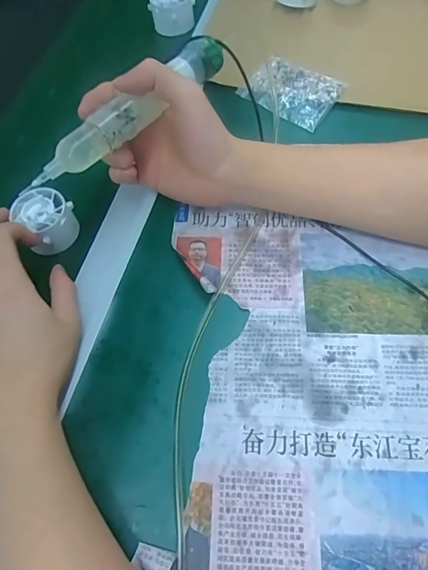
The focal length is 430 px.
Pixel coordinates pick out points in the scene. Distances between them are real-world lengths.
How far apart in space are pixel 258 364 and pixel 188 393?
57 millimetres

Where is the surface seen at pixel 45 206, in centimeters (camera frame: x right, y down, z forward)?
(-15.1, -7.1, 38.2)

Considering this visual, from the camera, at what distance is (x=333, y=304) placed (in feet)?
1.133

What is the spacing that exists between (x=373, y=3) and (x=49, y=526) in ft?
2.013

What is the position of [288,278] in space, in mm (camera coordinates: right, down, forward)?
(62, -6, 357)

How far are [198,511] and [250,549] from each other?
4.0cm

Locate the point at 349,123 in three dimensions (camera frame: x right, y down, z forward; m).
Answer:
(0.138, -0.165, 0.434)

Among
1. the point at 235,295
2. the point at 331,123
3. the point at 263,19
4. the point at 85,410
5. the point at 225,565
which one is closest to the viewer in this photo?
the point at 225,565

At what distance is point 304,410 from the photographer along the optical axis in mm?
307

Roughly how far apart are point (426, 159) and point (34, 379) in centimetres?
32.6

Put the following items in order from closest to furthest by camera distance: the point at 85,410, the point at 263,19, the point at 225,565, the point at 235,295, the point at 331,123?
the point at 225,565 < the point at 85,410 < the point at 235,295 < the point at 331,123 < the point at 263,19

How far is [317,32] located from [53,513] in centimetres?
57.0

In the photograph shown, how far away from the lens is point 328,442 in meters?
0.297

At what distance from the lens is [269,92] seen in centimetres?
45.0

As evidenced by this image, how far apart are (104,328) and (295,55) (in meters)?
0.440

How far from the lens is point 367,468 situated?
288mm

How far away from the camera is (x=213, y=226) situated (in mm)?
386

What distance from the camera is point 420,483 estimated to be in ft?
0.928

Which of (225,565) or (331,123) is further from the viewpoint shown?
(331,123)

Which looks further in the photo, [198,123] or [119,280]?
[119,280]

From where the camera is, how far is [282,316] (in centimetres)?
34.2

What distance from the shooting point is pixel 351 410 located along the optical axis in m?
0.307

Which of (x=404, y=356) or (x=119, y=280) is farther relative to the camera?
(x=119, y=280)
